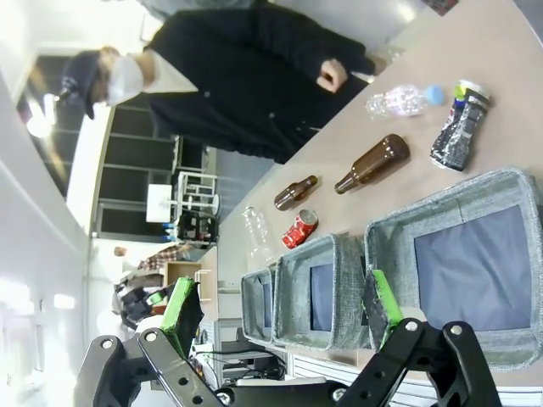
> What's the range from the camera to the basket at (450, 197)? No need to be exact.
approx. 36 centimetres
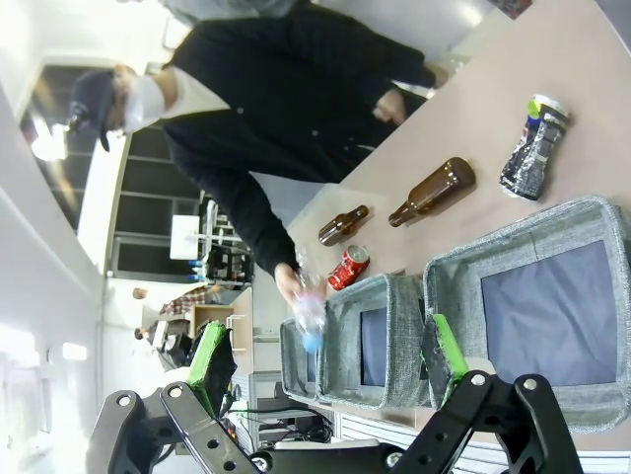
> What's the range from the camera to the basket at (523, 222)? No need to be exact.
approx. 35 centimetres
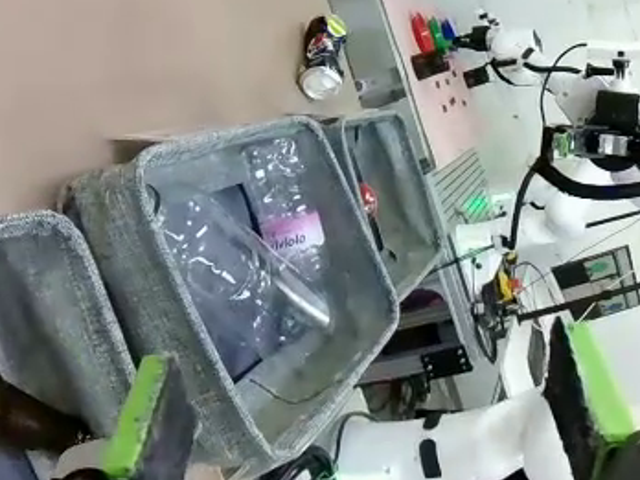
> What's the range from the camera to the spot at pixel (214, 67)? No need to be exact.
approx. 67 centimetres
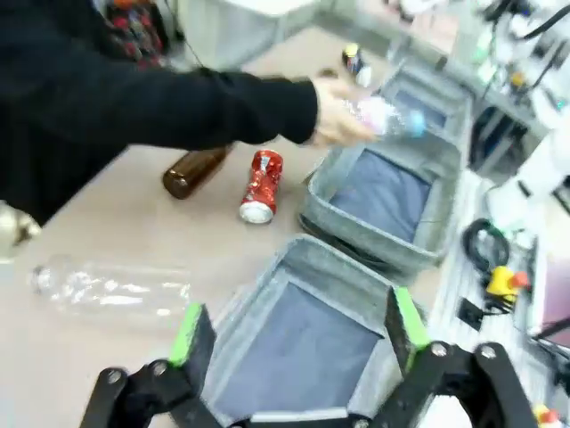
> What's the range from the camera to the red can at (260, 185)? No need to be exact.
approx. 50 centimetres
